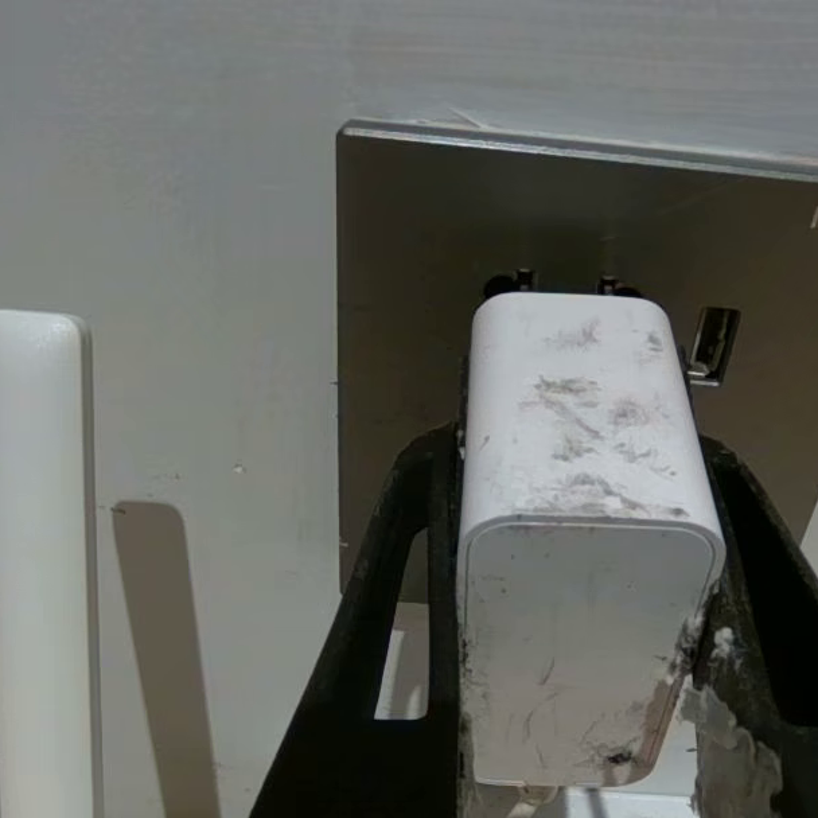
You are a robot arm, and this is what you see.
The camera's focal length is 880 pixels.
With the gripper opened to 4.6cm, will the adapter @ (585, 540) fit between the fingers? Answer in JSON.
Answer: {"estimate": true}
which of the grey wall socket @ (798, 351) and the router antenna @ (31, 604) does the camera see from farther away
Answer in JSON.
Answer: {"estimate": "grey wall socket"}
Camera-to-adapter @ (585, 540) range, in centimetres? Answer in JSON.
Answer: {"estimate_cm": 10.2}
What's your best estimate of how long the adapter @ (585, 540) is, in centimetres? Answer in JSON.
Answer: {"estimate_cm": 7.0}
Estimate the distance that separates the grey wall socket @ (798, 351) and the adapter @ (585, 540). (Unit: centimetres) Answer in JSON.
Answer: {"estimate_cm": 6.5}
